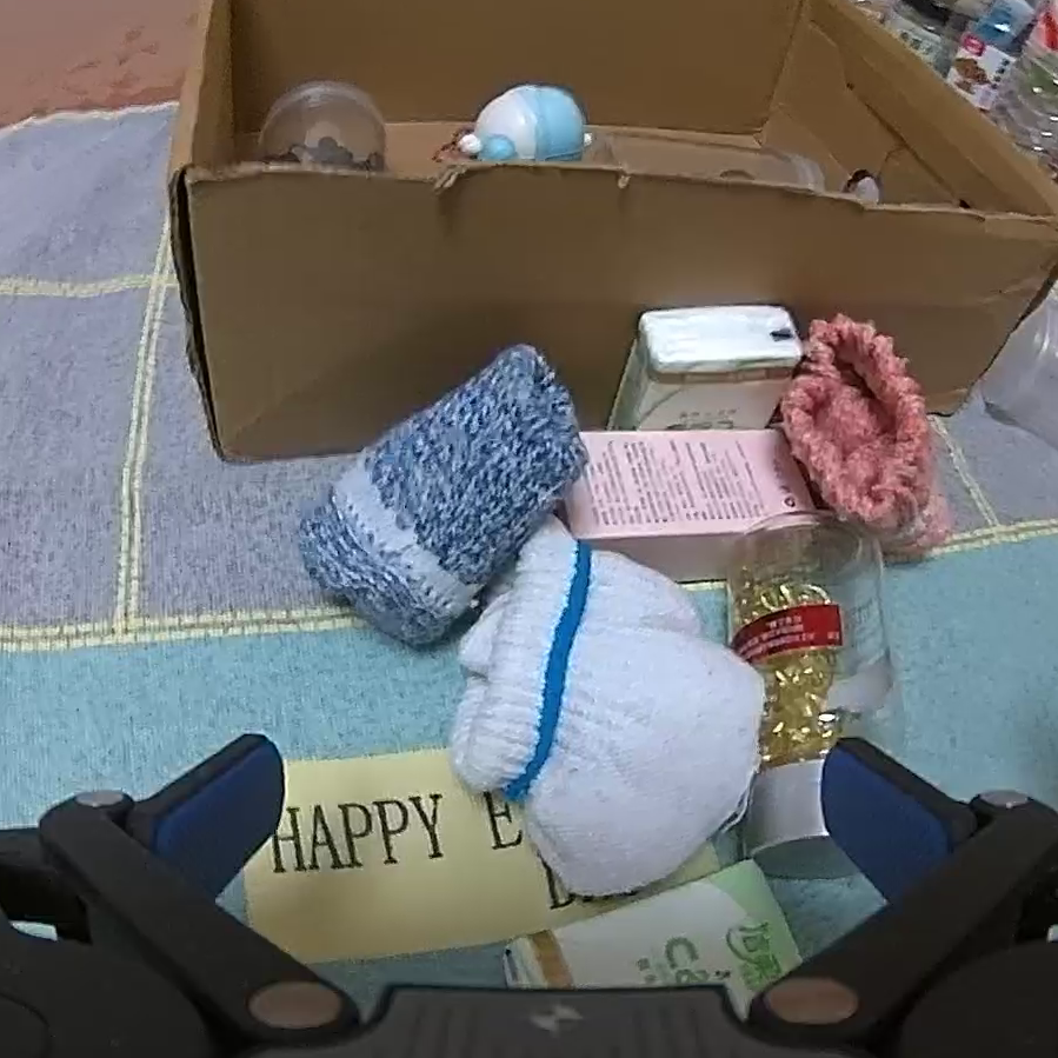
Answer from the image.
Q1. What's the distance from my viewpoint to the pink box located at (658,498)? Measure in cm. Just the number.
A1. 24.7

Q2. how far between the yellow card located at (384,859) and the small white box located at (711,365)
Measure in cm. Just the number.
A2. 15.7

Q3. which of the small white box located at (711,365) and the blue-grey sock located at (436,508) does the camera see from farther away
A3. small white box

Q4. Let's figure out how wide the small white box located at (711,365) is. Measure in cm. Just the number.
A4. 5.0

Q5. What is the depth value of the pink knitted sock located at (854,413)? Measure in cm. Just the number.
A5. 24.4

Q6. Guess how far the yellow card is from the lens. Measure in cm. Just the number.
A6. 20.4

